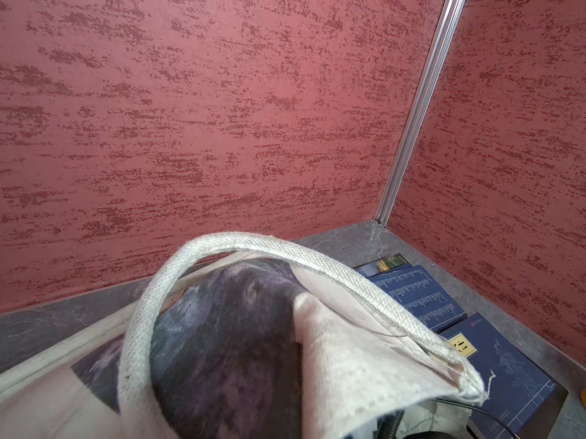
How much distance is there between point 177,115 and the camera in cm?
41.1

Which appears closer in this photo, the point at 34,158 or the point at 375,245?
the point at 34,158

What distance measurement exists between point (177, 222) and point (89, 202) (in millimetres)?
137

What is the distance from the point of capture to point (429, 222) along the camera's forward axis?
30.03 inches

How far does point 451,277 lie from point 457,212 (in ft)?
0.586

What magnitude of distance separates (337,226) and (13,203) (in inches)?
27.06

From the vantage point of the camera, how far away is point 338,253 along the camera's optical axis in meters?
0.655

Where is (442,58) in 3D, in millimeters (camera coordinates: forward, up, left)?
(652, 413, -409)

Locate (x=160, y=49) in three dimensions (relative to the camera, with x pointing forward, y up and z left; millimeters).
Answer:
(359, 227, 189)

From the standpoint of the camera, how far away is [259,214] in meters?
0.600

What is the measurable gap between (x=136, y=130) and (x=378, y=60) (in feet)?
1.732

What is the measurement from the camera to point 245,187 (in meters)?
0.544

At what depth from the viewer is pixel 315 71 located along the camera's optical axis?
498mm

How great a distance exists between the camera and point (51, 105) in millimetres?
334

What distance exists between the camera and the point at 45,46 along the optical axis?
306 mm

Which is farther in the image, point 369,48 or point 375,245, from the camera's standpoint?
point 375,245

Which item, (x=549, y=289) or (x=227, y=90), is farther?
(x=549, y=289)
